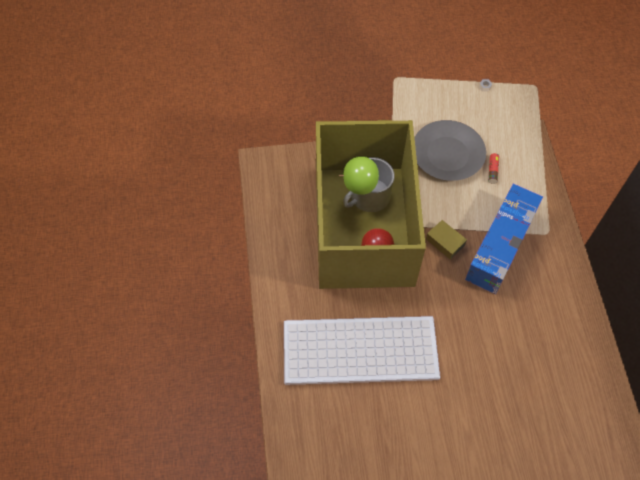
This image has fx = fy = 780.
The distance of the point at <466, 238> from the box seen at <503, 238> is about 10 cm.
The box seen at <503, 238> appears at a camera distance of 158 cm.
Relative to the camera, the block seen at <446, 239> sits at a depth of 163 cm.
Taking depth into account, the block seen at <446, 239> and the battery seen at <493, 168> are 22 cm apart.
